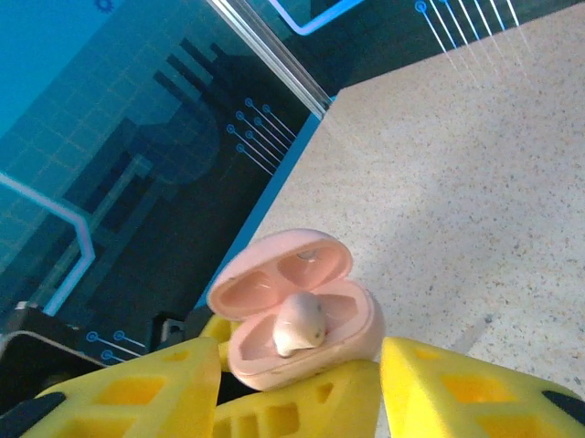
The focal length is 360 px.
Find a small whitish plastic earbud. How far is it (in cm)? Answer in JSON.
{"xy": [299, 326], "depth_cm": 9.5}
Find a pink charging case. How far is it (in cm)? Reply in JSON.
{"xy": [289, 262], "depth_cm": 11.1}
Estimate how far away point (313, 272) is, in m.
0.113
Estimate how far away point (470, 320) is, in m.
0.313
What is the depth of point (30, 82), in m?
0.551
